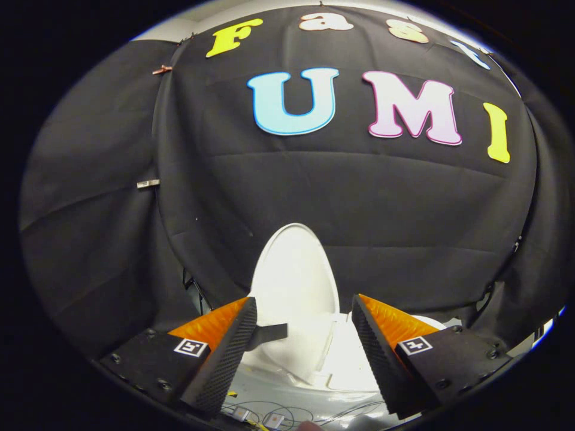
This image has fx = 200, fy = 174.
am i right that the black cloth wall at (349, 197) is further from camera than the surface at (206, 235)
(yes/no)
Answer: No.
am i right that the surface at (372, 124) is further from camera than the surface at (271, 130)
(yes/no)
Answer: No.
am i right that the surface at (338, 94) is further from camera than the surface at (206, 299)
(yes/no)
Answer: No.
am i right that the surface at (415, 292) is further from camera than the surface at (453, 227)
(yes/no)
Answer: Yes.
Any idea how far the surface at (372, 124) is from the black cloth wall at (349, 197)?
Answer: 314 mm.
